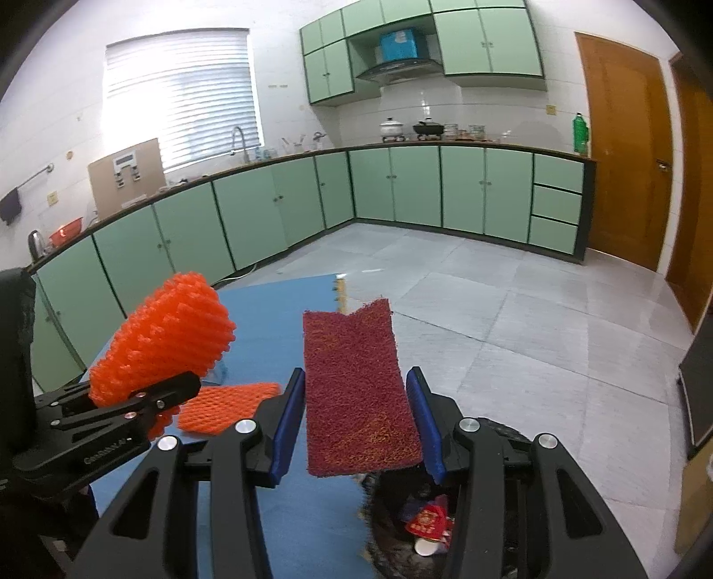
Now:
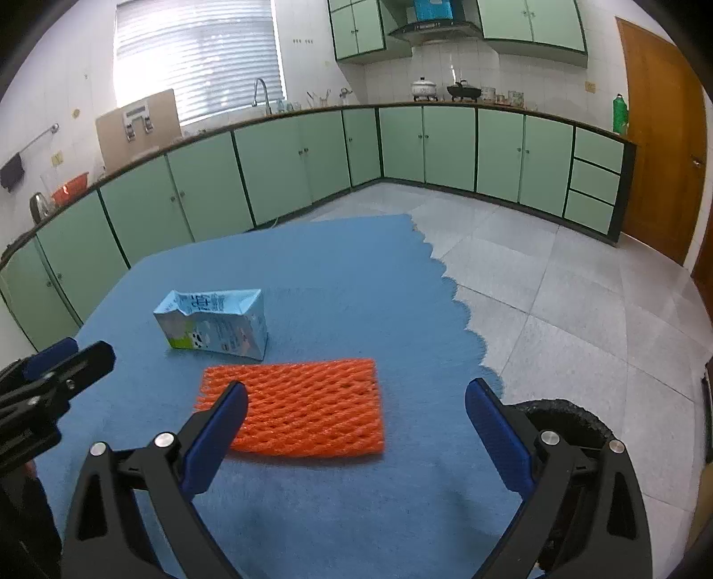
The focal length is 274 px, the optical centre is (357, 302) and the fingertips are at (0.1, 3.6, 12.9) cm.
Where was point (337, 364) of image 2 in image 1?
[257, 386]
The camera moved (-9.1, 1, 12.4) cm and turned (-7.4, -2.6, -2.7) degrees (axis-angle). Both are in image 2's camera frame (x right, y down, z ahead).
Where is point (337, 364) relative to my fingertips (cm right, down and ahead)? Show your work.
Match in image 1: (257, 386)
Lens distortion: too large to triangulate
Depth by eye ≈ 18.4 cm
Right of the camera = (x - centre x) · depth / focal length = (337 - 357) · 18.4 / 274 = -1.3 cm
Down from the camera = (y - centre y) · depth / focal length = (364 - 302) · 18.4 / 274 = 4.2 cm
From the fingertips = (right, down, depth) - fingertips = (-1.3, 4.2, 18.4) - (0.1, 3.6, 12.9) = (-1.4, 0.6, 5.5) cm
Between the fingers? no
